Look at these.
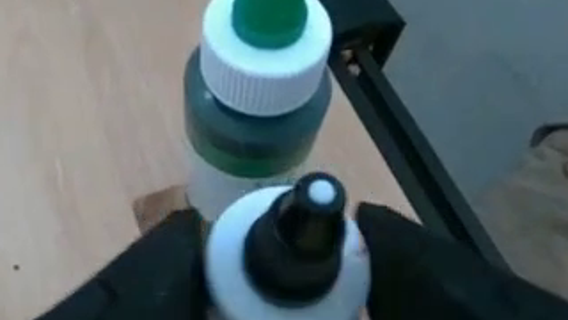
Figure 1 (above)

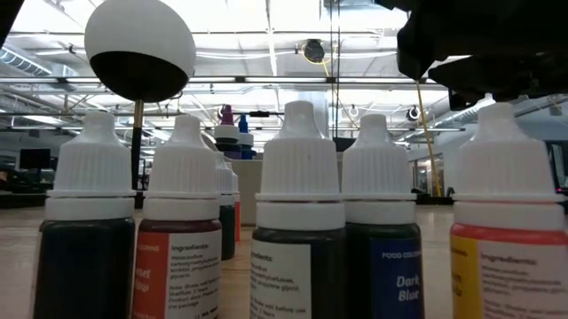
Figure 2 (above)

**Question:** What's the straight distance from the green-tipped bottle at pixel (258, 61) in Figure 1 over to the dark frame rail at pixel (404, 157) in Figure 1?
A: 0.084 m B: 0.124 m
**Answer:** B: 0.124 m

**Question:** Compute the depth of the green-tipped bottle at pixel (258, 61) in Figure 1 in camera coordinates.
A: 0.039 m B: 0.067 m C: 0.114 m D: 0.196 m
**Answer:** C: 0.114 m

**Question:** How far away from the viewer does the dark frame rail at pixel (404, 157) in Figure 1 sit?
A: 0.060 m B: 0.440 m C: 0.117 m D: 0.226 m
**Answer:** D: 0.226 m

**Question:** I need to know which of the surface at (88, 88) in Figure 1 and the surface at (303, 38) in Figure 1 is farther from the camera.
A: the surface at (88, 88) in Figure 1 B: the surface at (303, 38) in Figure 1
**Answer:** A: the surface at (88, 88) in Figure 1

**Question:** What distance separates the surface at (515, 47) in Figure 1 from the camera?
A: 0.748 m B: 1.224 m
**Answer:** B: 1.224 m

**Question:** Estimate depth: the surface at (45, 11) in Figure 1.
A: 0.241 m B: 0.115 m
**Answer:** A: 0.241 m

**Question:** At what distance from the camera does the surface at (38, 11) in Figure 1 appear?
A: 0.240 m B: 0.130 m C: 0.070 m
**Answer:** A: 0.240 m

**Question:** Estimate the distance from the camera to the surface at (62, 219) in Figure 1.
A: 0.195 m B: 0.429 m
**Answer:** A: 0.195 m

